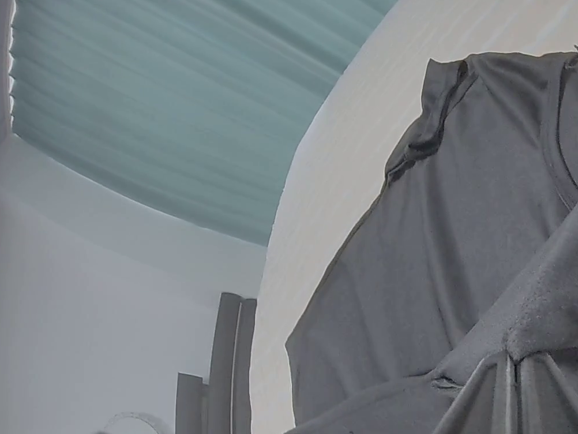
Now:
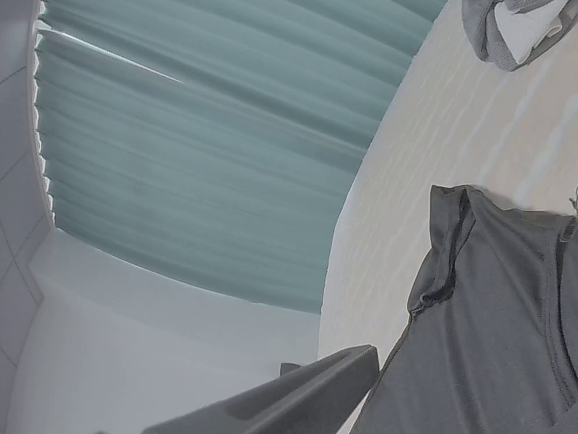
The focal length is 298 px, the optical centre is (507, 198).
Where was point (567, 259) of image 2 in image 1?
[569, 84]
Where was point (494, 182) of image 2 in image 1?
[498, 49]
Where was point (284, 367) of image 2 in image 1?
[224, 297]
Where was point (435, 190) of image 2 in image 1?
[432, 65]
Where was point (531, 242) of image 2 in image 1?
[536, 74]
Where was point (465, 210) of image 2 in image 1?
[463, 76]
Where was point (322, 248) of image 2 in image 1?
[280, 175]
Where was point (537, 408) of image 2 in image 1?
[527, 218]
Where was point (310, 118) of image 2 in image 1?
[291, 34]
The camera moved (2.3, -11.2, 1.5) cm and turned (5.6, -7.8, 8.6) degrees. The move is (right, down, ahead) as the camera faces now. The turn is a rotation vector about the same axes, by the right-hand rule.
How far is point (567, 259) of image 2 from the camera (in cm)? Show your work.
Same point in image 1: (569, 84)
Lens distortion: small
With the camera's turn undone = (569, 84) rotated by (-5.6, 7.8, -8.6) degrees = (594, 102)
Disparity in y = 102 - 259 = -157 px
Pixels from centre = 102 - 198 = -96 px
Depth = (focal length * move down - pixels from centre * move ahead) / disparity = (298 * (-11.2) - (-96) * 1.5) / (-157) = (-3337.6 - (-144)) / (-157) = -3193.6 / (-157) = 20.3 cm
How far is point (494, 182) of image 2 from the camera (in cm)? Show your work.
Same point in image 1: (498, 49)
Lens distortion: too large to triangulate
Depth by eye: about 31.1 cm
